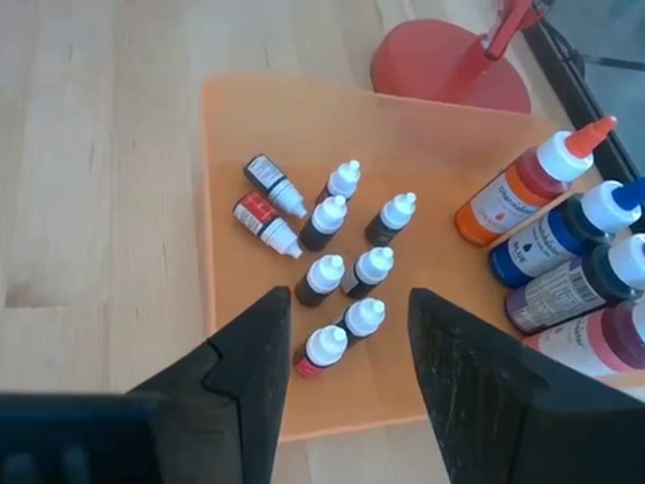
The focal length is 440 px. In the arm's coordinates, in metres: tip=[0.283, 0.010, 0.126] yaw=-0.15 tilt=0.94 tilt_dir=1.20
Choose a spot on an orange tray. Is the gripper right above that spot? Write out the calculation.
Orange tray: at (304, 414)
Where the gripper would land: (255, 412)
Gap right in the picture ≈ 0.026 m
Gap up in the picture ≈ 0.000 m
Picture right, in the arm's axes = (cos(yaw), sin(yaw)) = (cos(-0.15), sin(-0.15)) = (0.989, -0.149)
Picture up, in the arm's axes = (-sin(yaw), cos(yaw)) = (0.149, 0.989)
Move = gap right × picture right + gap up × picture up = 0.026 × (0.989, -0.149) + 0.000 × (0.149, 0.989) = (0.026, -0.004) m
Goal = tip + move = (0.283, 0.010) + (0.026, -0.004) = (0.309, 0.006) m
Distance to move = √(0.026² + (-0.004)²) = 0.026 m
Lined up (within 0.02 m)? 0.026 ≥ 0.02, so no
